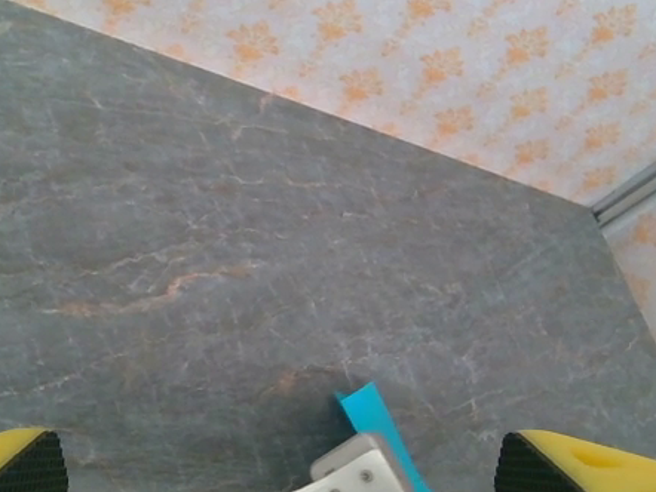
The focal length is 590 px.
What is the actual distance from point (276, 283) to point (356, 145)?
251mm

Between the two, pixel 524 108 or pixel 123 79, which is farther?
pixel 524 108

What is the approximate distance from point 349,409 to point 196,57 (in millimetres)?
401

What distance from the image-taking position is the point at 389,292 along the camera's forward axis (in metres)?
0.57

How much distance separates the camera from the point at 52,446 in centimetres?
8.8

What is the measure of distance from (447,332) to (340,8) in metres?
0.35

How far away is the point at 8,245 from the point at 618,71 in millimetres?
707

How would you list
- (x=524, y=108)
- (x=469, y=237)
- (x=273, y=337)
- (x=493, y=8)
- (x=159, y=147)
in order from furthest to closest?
(x=524, y=108), (x=469, y=237), (x=493, y=8), (x=159, y=147), (x=273, y=337)

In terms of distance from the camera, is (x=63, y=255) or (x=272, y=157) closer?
(x=63, y=255)

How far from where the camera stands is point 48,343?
0.37m

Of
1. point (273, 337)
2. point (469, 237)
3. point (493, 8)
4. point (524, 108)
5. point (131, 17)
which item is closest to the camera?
point (273, 337)

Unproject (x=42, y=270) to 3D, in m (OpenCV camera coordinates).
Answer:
(-0.201, 0.017, 0.394)

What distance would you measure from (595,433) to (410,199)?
312 mm

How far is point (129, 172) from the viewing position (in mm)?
484

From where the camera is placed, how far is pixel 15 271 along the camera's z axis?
0.38 meters

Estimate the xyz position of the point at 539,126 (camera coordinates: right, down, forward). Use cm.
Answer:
(27.8, -15.8, 79.7)

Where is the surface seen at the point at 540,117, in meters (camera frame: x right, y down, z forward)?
(0.275, -0.167, 0.784)

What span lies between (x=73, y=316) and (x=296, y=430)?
0.596ft

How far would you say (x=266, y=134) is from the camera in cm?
61.1

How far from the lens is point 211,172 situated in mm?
536

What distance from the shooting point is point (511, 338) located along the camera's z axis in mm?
637

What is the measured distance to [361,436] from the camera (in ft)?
1.04

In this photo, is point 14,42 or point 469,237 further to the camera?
point 469,237
